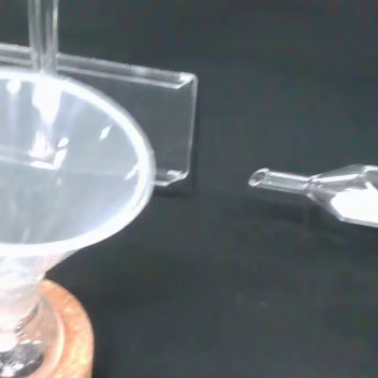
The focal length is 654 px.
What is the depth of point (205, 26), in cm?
51.4
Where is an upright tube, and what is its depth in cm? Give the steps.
Location: (43, 31)
Edge pixels: (29, 36), (57, 36)
Apparent size = 57 - 29 = 28 px
Physical size ≈ 1.6 cm
Distance from the camera = focal length × physical size / apparent size = 654 × 1.6 / 28 = 37.4 cm
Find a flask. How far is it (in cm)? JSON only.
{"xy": [8, 350], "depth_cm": 30.2}
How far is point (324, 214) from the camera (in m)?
0.415
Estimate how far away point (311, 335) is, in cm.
36.5
